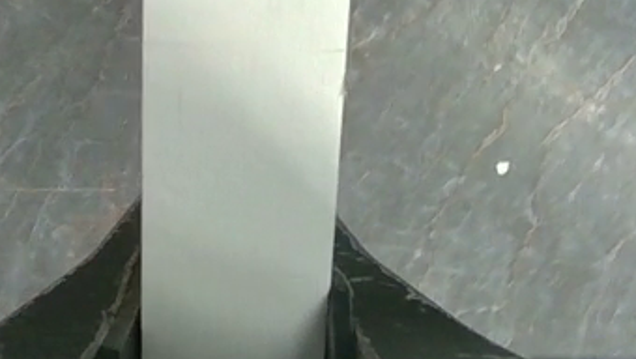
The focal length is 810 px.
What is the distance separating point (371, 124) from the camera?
450 millimetres

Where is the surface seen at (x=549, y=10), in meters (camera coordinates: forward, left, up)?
(0.441, -0.123, 0.092)

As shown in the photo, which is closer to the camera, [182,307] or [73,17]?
[182,307]

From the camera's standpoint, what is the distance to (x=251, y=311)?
96 mm

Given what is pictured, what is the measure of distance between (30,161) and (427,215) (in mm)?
225

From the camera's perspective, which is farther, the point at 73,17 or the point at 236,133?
the point at 73,17

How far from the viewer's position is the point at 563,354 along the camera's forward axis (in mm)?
474

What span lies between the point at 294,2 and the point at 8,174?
0.41 meters

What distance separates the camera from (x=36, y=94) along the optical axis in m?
0.44

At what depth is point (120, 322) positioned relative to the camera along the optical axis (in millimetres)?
93

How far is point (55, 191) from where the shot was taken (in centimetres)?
45.3

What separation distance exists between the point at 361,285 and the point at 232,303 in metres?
0.02

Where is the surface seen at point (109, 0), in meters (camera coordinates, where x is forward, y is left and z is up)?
(0.435, 0.116, 0.099)

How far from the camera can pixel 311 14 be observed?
0.278ft

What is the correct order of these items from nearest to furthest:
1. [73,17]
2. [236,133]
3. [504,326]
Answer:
[236,133] → [73,17] → [504,326]

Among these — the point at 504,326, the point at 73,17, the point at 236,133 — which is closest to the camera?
the point at 236,133

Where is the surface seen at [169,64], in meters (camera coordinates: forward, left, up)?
(0.086, 0.016, 0.012)

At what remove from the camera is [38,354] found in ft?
0.26

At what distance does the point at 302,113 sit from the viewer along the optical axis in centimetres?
8.8

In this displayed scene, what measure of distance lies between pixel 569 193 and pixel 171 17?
1.327ft

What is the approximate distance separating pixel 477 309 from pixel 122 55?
0.798ft

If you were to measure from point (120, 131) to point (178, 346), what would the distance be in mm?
368
